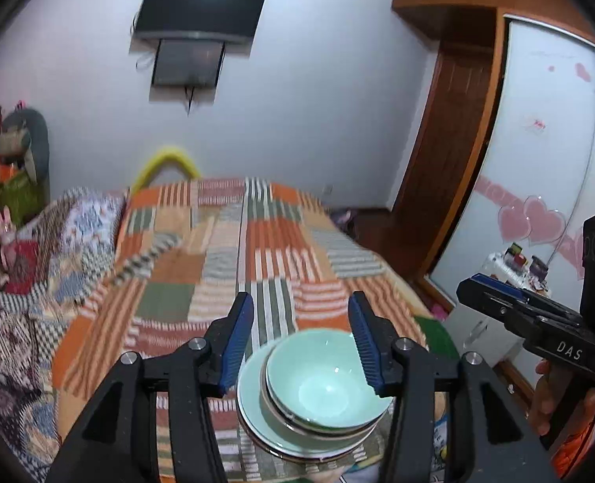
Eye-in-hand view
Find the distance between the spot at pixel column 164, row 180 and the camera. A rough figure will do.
around 1.4 metres
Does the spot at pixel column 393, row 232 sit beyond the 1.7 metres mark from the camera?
yes
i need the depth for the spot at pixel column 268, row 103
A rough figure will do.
around 1.4 metres
